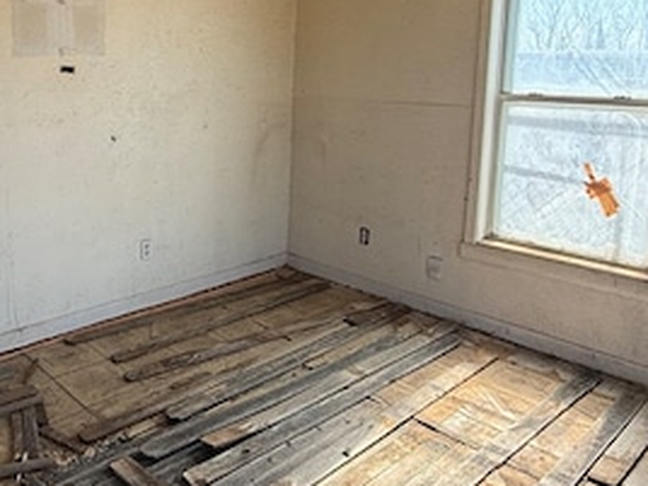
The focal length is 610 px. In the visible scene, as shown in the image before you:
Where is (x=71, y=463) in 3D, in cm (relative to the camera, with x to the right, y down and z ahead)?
(-97, 82, 229)

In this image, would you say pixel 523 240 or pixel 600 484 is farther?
pixel 523 240

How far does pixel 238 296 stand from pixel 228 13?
6.01 feet

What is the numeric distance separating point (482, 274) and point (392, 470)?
1524mm

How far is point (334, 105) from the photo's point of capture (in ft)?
13.6

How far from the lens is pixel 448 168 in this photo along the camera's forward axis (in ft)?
12.3

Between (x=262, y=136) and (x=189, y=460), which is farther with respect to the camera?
(x=262, y=136)

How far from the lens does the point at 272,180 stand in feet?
14.4

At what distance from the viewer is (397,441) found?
9.02 ft

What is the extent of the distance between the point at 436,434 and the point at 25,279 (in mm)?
2068

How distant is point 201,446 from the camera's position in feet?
8.22

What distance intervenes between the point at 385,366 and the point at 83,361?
1514 mm

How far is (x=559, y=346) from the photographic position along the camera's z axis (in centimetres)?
363

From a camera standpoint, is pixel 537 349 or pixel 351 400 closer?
pixel 351 400

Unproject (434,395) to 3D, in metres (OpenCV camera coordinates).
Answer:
(0.44, 0.66, 3.12)

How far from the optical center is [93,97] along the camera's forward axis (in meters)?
3.07

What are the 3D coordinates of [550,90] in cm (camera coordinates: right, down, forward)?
(113, -83, 344)

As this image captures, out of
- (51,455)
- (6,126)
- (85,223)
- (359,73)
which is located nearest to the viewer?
(51,455)

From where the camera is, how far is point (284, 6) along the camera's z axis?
4.08 metres

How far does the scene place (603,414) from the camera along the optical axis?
10.3 ft

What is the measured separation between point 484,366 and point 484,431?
600 mm

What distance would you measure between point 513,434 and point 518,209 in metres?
1.28

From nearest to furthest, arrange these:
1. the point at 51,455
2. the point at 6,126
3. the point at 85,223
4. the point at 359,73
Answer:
the point at 51,455 < the point at 6,126 < the point at 85,223 < the point at 359,73
